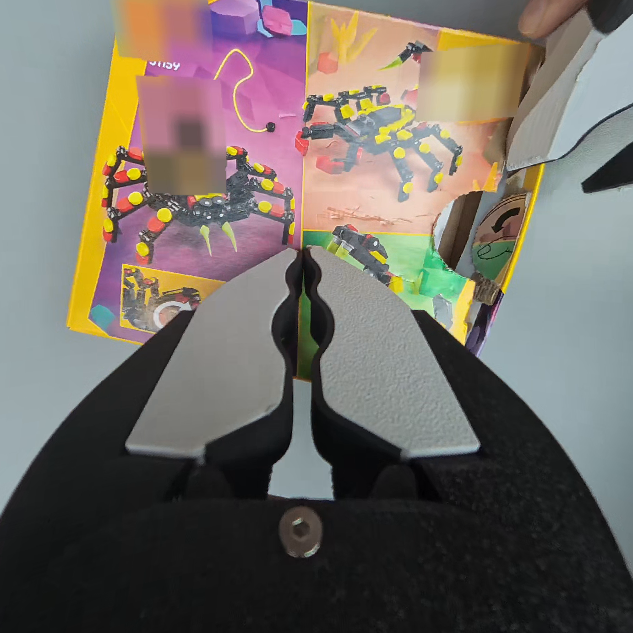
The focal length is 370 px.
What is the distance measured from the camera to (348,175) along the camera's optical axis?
0.446 feet

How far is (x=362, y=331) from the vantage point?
0.295 feet

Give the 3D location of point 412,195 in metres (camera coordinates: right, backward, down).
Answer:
(0.037, -0.139, -0.048)

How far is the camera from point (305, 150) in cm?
13.3

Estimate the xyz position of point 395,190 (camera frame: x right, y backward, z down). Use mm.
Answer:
(30, -138, -49)

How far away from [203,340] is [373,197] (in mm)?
88

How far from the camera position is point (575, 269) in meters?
0.182

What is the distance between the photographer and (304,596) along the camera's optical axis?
48 mm

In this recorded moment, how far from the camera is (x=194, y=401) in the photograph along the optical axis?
0.239 feet

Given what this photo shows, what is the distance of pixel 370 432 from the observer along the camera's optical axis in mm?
69

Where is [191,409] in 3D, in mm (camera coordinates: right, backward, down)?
(-24, -71, 17)

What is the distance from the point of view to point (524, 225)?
0.455 feet

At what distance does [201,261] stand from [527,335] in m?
0.159

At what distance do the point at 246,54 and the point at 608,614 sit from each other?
165 millimetres

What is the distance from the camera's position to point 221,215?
135 mm

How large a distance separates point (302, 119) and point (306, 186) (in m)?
0.025
